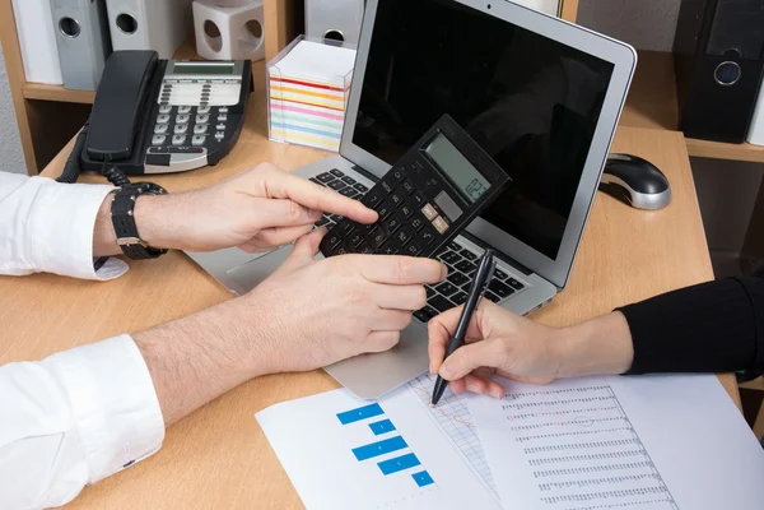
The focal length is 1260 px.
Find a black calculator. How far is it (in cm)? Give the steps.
Pixel: (423, 196)
Edge pixels: (326, 255), (484, 153)
Size in pixels = √((484 − 326)² + (255 − 153)²) = 188 px
Real size ≈ 17.3 cm
Distance from the camera = focal length × real size / size in pixels = 1260 × 17.3 / 188 = 115.9 cm
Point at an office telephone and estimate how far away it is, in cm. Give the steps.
Pixel: (163, 115)
Edge pixels: (77, 143), (252, 87)
Size in pixels = √((252 − 77)² + (143 − 87)²) = 184 px
Real size ≈ 21.2 cm
Distance from the camera = focal length × real size / size in pixels = 1260 × 21.2 / 184 = 145.2 cm
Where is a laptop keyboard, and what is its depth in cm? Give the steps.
Pixel: (448, 258)
Edge pixels: (311, 179), (497, 301)
Size in pixels = √((497 − 311)² + (301 − 179)²) = 222 px
Real size ≈ 21.7 cm
Distance from the camera = focal length × real size / size in pixels = 1260 × 21.7 / 222 = 123.2 cm
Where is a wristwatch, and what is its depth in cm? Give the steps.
Pixel: (129, 221)
Edge pixels: (131, 184), (135, 259)
Size in pixels = √((135 − 131)² + (259 − 184)²) = 75 px
Real size ≈ 7.5 cm
Distance from the camera = focal length × real size / size in pixels = 1260 × 7.5 / 75 = 126.0 cm
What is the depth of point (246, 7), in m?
1.69
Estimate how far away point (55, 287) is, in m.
1.23
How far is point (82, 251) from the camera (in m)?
1.22
